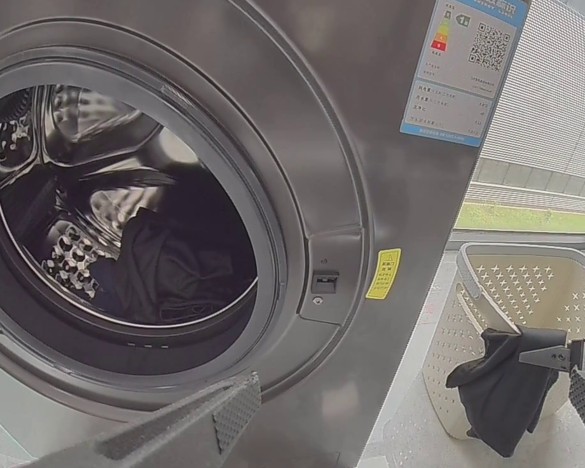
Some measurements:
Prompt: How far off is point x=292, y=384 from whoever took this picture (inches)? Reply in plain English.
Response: Point x=292, y=384 sits 13.9 in from the camera.

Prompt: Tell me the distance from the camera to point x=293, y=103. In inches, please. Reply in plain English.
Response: As far as I can tell, point x=293, y=103 is 7.8 in from the camera.

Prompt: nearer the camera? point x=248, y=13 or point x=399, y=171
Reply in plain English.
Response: Between point x=248, y=13 and point x=399, y=171, the one more in the foreground is point x=248, y=13.

